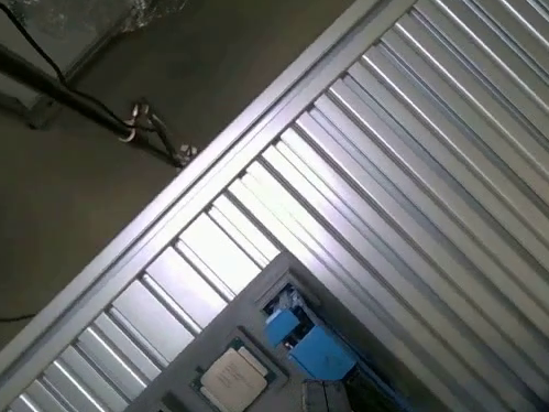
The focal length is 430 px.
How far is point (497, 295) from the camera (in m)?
0.35
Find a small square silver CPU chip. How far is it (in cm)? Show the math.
Location: (234, 380)
Opposite edges: (212, 403), (257, 358)
Span in the image = sqrt((257 - 212)^2 + (403 - 358)^2) = 64 px
True span ≈ 5.0 cm
Depth = focal length * true span / span in the image = 430 * 5.0 / 64 = 33.6 cm
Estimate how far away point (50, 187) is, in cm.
122.2
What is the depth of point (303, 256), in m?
0.36
